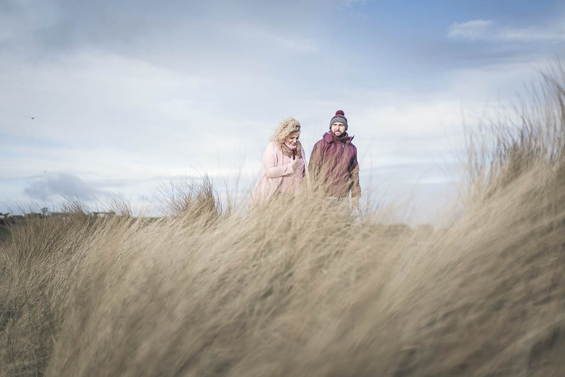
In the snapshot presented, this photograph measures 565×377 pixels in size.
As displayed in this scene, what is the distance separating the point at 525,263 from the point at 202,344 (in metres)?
1.71

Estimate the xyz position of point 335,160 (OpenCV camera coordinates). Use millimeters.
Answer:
(610, -320, 4598)

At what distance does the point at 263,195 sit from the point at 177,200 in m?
2.49

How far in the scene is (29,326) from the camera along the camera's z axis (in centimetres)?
284

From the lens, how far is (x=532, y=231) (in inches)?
87.0

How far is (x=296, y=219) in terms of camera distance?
10.1ft

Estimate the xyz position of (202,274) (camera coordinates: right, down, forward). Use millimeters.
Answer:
(-501, 540, 2477)

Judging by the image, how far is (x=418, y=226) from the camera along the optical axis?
8.76 ft

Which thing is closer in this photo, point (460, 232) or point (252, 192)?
point (460, 232)

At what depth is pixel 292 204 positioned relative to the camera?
10.9 feet

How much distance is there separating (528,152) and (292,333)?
2.12 meters

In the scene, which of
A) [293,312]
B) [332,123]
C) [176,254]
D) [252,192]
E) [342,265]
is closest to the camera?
[293,312]

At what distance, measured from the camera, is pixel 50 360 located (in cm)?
208

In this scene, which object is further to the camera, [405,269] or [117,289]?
[117,289]

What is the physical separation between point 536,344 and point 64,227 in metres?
6.88

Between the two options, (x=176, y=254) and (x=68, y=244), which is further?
(x=68, y=244)

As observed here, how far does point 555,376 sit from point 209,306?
158cm

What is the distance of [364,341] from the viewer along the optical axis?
1592 mm

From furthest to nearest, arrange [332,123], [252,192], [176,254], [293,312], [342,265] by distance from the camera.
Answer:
[332,123], [252,192], [176,254], [342,265], [293,312]

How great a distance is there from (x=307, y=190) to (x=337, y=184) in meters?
0.42

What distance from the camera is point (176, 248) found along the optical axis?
3.12 metres

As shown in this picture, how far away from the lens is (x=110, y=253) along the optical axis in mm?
3250

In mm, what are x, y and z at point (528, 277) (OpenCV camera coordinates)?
(1276, 464, 2061)
